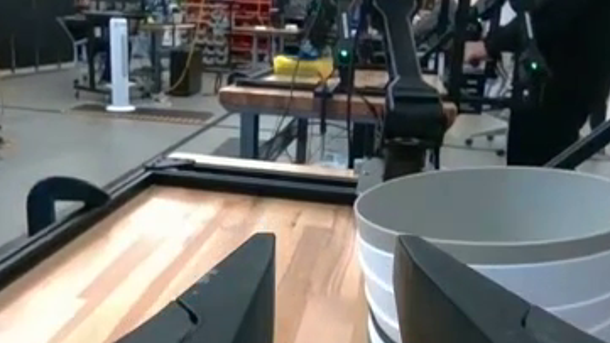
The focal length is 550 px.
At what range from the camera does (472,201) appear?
382 mm

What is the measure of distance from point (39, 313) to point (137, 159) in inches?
140.58

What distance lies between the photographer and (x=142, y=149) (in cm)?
411.7

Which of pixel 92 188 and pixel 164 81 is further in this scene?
pixel 164 81

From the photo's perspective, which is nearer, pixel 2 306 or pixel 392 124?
pixel 2 306

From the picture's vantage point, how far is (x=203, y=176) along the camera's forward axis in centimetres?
80.2

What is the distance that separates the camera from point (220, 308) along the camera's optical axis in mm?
73

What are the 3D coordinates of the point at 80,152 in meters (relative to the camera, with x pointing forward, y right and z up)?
(3.968, -1.647, 0.136)

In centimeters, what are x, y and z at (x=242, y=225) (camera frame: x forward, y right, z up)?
(67.3, -7.7, -6.6)

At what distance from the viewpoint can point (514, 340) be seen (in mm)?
66

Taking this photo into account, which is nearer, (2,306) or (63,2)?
(2,306)

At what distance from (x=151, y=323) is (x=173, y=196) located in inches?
28.03

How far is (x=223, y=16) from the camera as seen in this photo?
504.6 cm

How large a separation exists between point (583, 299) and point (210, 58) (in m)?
5.24

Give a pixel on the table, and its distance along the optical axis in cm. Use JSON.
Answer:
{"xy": [316, 306], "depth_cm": 49.9}

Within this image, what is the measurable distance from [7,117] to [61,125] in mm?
583

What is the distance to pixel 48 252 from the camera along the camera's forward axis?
56.1 cm

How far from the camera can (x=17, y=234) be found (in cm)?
265.1

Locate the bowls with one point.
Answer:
(502, 281)
